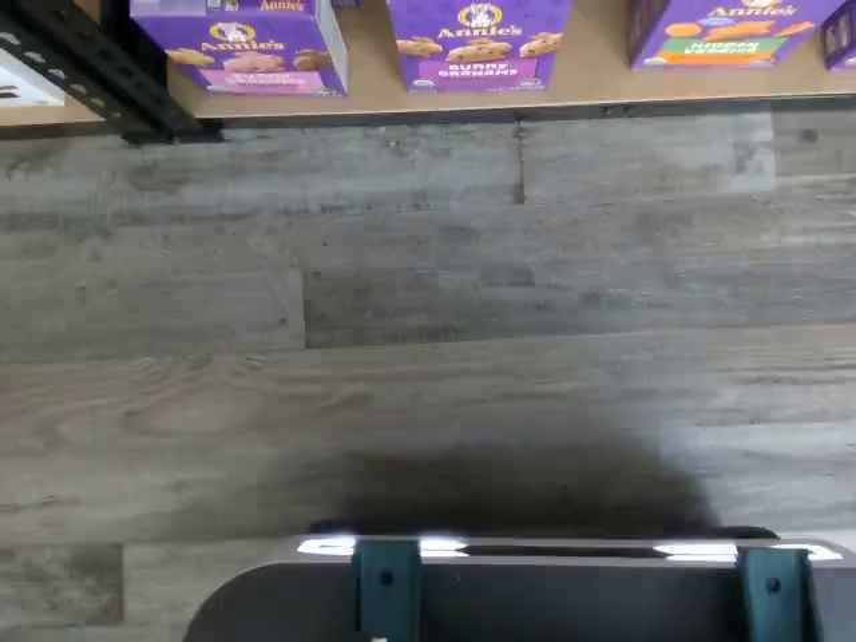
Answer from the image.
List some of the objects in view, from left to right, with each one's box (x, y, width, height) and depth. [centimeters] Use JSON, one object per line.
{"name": "white box", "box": [0, 49, 66, 58], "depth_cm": 75.1}
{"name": "purple cracker box", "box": [131, 0, 217, 96], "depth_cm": 66.0}
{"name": "purple cracker box", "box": [388, 0, 184, 92], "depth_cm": 67.8}
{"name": "purple cracker box", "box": [630, 0, 211, 68], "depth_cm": 70.0}

